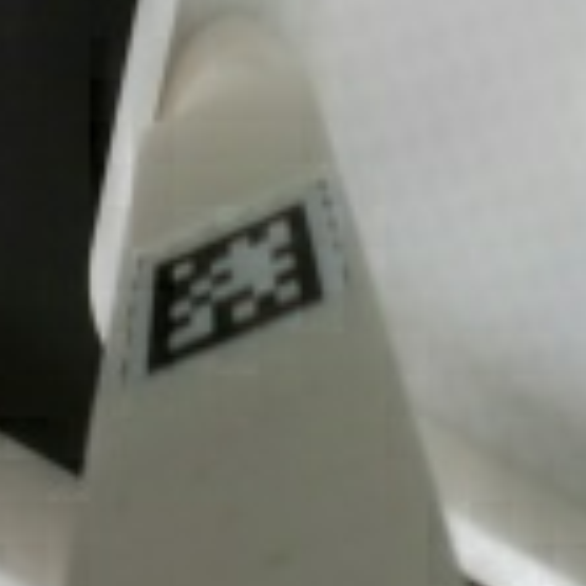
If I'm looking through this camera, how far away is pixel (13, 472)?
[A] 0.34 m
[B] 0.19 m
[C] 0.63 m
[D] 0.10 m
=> B
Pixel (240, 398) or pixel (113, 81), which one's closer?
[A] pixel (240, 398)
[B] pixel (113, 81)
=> A
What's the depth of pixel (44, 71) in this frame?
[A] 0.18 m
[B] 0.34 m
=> A
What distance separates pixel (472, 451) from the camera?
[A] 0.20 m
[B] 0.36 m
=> A
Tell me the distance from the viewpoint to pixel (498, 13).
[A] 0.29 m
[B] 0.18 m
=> B
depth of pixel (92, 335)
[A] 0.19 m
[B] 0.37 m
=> A
